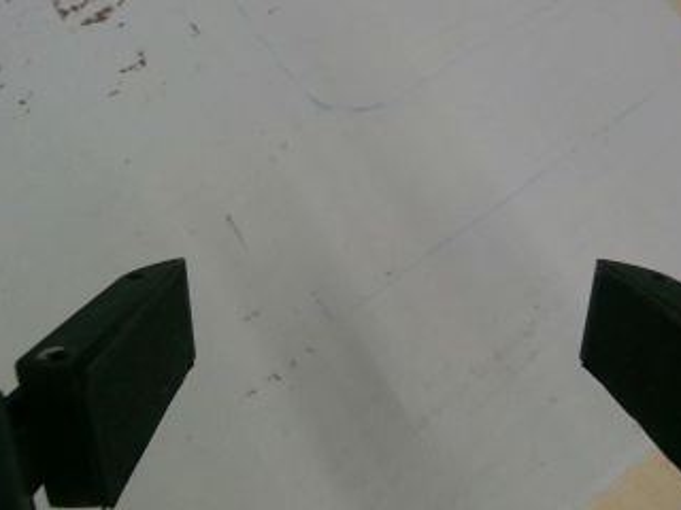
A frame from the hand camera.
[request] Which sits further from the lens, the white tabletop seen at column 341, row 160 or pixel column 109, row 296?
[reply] The white tabletop seen at column 341, row 160
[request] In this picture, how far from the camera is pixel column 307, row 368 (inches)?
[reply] 7.6 inches
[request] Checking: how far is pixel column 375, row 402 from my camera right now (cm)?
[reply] 19.2 centimetres
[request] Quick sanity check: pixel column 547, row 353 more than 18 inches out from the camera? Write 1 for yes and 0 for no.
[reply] 0
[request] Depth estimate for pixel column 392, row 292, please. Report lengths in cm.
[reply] 20.4 centimetres
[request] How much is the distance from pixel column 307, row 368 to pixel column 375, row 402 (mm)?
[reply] 32 millimetres
